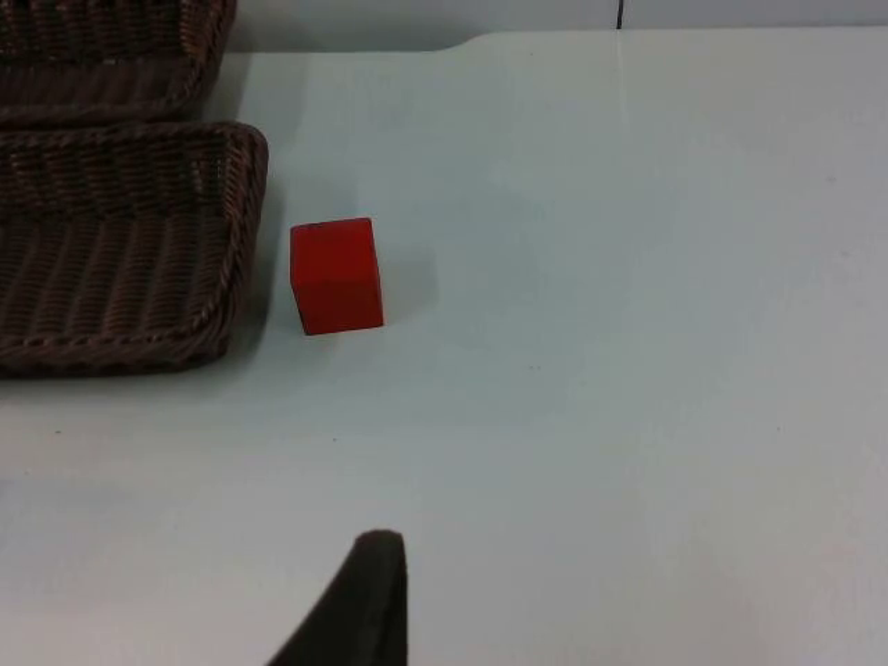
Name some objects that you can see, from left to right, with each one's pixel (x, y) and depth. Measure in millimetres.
- brown wicker basket: [64, 63]; 707 mm
- brown wicker basket: [126, 249]; 559 mm
- red cube: [335, 269]; 484 mm

